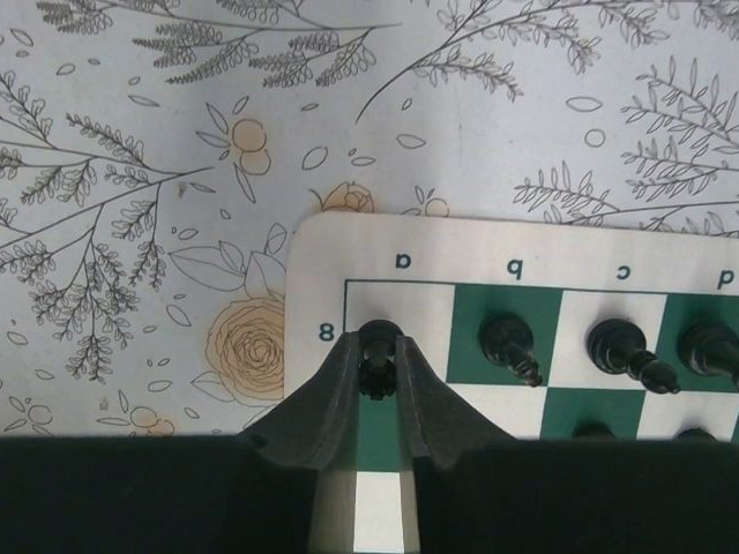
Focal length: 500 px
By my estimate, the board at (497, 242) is 16.3 cm from the camera.
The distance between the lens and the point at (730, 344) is 15.9 cm.
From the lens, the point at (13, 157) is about 15.9 cm away.
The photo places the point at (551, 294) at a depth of 16.7 cm.
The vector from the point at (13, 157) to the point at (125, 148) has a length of 3.5 cm.
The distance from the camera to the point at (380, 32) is 14.9 cm.
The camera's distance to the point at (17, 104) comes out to 15.5 cm.
